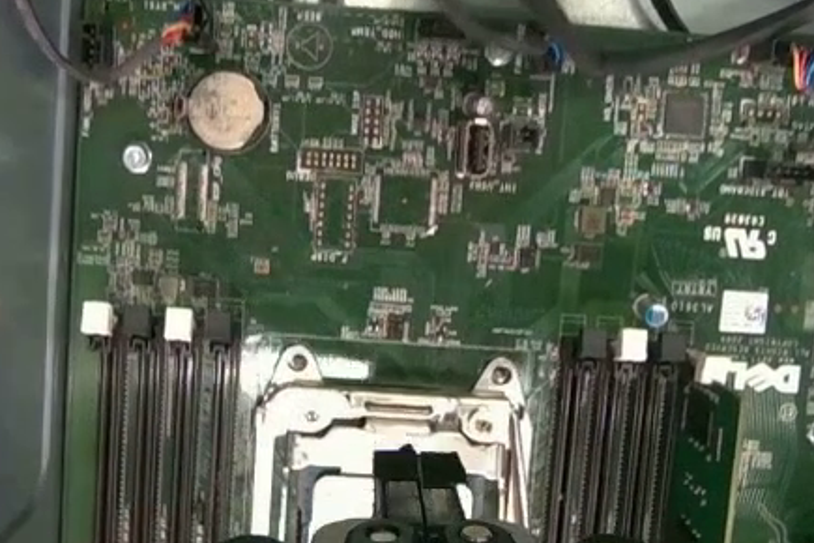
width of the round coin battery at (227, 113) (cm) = 2.1
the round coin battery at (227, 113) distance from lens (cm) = 19.3
